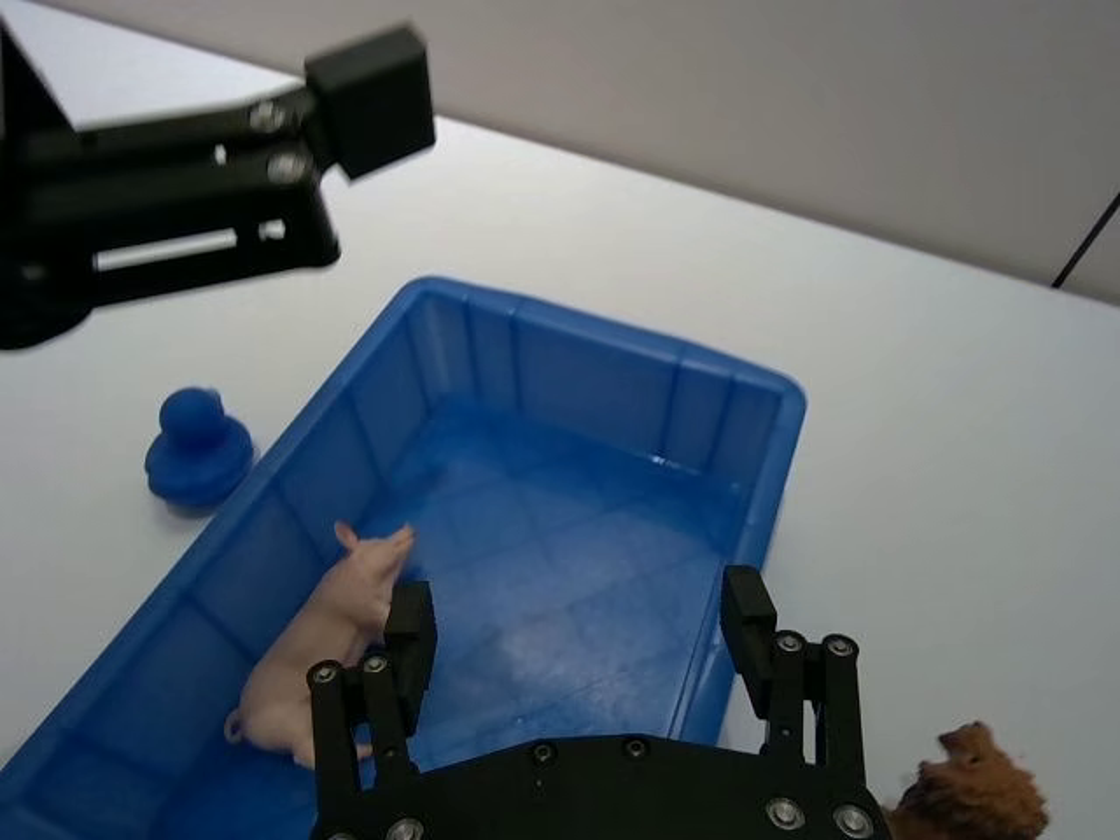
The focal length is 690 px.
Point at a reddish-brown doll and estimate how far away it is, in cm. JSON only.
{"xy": [968, 793], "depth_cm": 18.9}
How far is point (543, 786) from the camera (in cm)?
10.5
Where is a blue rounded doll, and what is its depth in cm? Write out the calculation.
Location: (193, 452)
Edges: (159, 496), (225, 414)
Apparent size = √((225 − 159)² + (496 − 414)²) = 105 px
True size ≈ 4.6 cm
Depth = focal length × true size / apparent size = 690 × 4.6 / 105 = 30.2 cm
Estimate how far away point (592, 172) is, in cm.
49.1
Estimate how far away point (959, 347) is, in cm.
38.5
